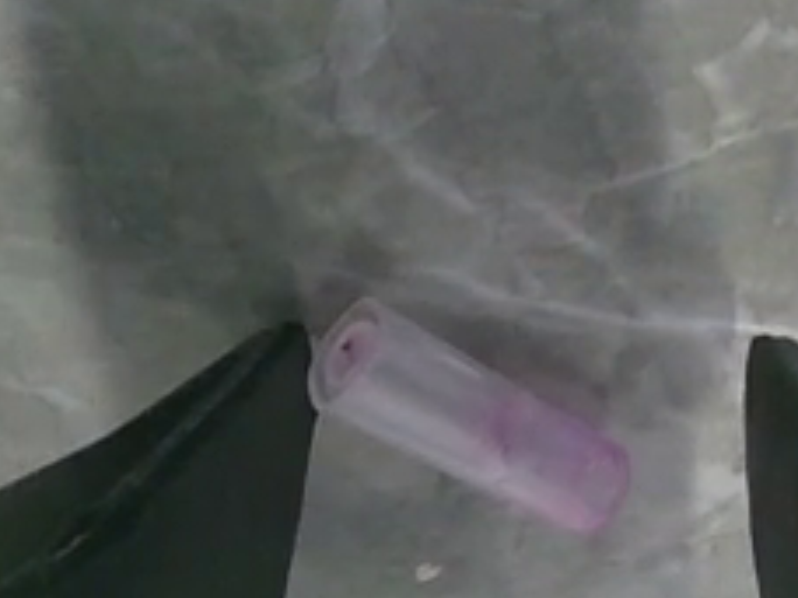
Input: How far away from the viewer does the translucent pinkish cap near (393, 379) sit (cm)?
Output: 15.2
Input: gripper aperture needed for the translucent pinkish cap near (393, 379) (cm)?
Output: 1.3
